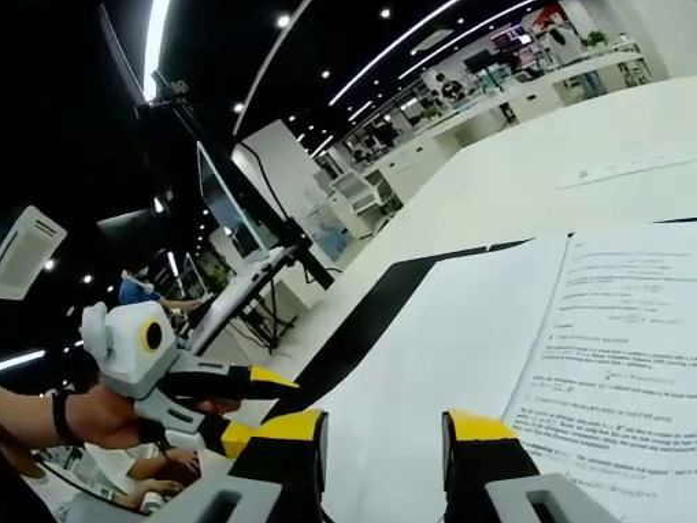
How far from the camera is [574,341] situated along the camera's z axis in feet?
0.441

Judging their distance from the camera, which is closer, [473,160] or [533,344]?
[533,344]

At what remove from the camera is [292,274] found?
6.398ft

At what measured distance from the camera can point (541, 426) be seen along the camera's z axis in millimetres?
109

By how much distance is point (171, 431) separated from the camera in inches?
6.31

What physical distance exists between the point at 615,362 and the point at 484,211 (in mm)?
335

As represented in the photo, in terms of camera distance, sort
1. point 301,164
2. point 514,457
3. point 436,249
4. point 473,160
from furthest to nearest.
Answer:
point 301,164 → point 473,160 → point 436,249 → point 514,457

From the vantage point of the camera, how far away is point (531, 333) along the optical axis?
0.550 feet

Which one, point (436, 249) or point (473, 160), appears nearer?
point (436, 249)

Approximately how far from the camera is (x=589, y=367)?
11.3cm

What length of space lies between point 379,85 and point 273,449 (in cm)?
621.0

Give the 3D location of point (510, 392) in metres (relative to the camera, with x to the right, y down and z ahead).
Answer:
(0.098, 0.079, 0.144)

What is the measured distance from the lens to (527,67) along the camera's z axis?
2.666 meters

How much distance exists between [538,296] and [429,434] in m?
0.134

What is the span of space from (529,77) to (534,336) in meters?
3.871

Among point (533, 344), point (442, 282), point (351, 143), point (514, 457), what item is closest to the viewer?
point (514, 457)

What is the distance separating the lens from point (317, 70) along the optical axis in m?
4.028

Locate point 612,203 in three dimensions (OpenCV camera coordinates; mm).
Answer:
(271, -71, 204)

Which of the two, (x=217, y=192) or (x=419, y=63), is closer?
(x=217, y=192)

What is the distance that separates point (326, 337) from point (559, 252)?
324mm

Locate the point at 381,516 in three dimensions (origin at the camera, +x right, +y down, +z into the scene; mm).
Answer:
(15, 153, 123)

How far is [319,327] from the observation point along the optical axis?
459 millimetres

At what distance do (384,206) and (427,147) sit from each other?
3.354ft
